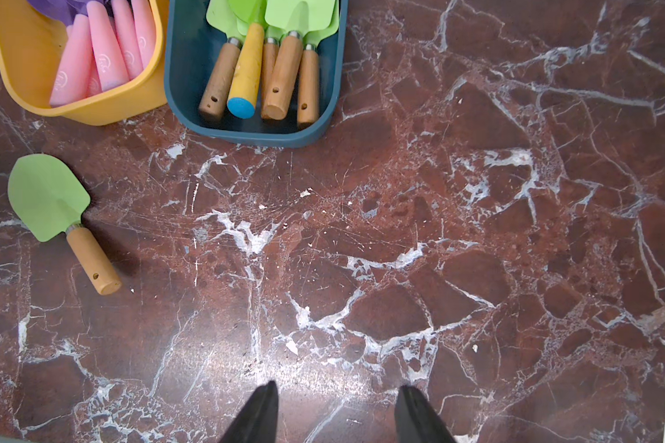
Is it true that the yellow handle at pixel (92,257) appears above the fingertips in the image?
Yep
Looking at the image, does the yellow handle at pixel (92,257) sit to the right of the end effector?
Nope
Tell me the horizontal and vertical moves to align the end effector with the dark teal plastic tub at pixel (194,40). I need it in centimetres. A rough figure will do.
15 cm to the left / 11 cm up
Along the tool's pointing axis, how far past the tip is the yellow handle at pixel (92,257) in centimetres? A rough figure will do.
~20 cm
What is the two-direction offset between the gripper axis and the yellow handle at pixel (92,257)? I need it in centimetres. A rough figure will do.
26 cm to the left / 8 cm down
